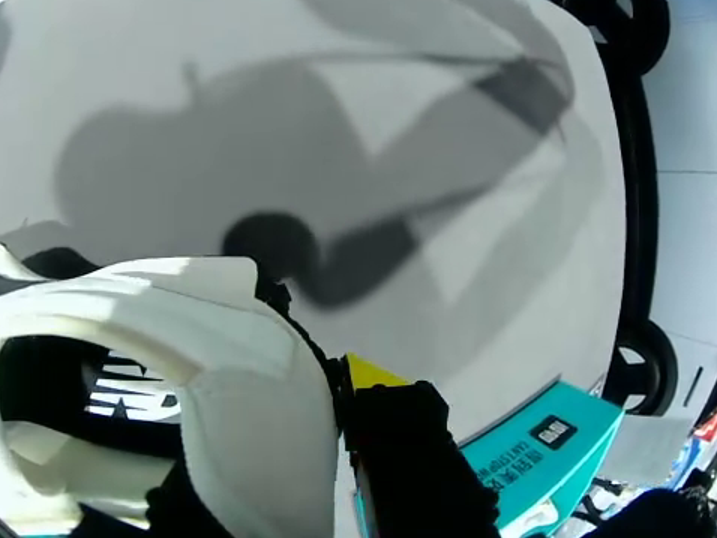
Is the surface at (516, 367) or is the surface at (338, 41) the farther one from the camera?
surface at (516, 367)
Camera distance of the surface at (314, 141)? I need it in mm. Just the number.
223
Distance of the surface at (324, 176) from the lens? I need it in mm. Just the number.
231
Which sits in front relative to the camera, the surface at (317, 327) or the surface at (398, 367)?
surface at (317, 327)
